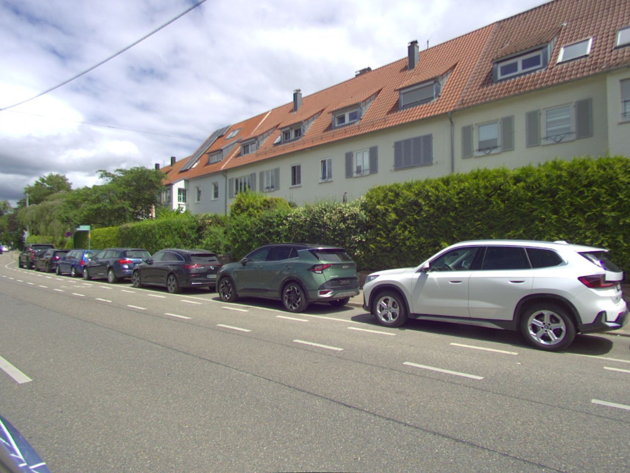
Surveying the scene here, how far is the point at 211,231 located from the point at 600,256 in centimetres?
1703

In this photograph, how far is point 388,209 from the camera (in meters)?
12.0

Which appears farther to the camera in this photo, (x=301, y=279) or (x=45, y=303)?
(x=45, y=303)

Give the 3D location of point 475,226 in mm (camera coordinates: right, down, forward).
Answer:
(4185, -254, 10234)

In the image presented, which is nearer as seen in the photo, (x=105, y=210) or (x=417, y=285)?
(x=417, y=285)

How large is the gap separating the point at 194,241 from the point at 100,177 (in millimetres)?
18249

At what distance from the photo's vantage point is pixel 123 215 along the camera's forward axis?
32.2 metres

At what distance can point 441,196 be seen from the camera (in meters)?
10.9

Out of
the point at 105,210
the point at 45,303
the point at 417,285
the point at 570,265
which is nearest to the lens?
the point at 570,265

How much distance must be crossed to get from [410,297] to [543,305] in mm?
2182

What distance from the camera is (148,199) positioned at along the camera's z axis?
32816 millimetres

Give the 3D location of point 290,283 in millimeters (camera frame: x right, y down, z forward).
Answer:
(-591, 1103, 9575)

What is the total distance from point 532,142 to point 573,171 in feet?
28.7

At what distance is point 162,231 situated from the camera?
22.3 metres

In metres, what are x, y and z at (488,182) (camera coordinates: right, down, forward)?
(4.44, -1.34, 10.03)

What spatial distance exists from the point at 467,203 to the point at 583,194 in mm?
2550

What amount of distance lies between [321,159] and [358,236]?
13.9 meters

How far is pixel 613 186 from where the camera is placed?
8.45m

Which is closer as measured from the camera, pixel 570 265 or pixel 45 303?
pixel 570 265

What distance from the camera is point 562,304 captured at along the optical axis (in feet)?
18.9

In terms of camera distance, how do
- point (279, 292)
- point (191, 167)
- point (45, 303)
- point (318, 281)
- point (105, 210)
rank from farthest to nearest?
point (191, 167), point (105, 210), point (45, 303), point (279, 292), point (318, 281)

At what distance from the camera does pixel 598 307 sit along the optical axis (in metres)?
5.43

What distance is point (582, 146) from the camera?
15.4 metres
